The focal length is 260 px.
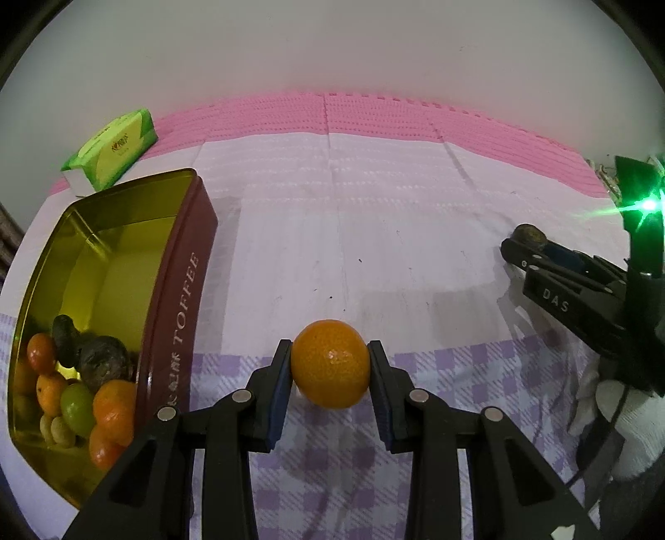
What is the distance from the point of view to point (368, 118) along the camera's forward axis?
0.968 ft

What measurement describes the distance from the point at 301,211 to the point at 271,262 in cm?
5.2

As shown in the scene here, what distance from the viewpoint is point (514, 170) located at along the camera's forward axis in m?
0.262

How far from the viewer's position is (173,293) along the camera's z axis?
0.121 meters

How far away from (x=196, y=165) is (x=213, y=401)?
24.2cm

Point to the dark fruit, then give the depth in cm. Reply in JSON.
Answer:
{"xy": [530, 236], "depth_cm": 17.2}

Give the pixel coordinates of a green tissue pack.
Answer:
(114, 146)

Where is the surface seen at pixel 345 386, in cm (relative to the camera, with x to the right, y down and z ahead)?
(0.6, 4.1, 9.6)

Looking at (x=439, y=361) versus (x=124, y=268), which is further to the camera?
(x=124, y=268)

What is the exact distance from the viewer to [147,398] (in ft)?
0.279

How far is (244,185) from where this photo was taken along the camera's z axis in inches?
8.45

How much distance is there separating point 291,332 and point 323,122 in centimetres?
27.0

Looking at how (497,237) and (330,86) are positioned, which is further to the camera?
(330,86)

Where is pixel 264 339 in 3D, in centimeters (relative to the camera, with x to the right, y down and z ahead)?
(-4.0, 3.4, 14.6)

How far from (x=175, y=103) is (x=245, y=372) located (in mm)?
465

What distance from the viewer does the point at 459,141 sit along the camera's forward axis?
0.909 ft

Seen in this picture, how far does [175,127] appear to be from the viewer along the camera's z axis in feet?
0.975

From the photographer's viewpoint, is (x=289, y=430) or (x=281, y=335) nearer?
(x=289, y=430)

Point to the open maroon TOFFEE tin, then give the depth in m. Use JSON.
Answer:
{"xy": [183, 291], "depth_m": 0.133}

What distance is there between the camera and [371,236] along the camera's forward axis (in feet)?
0.616
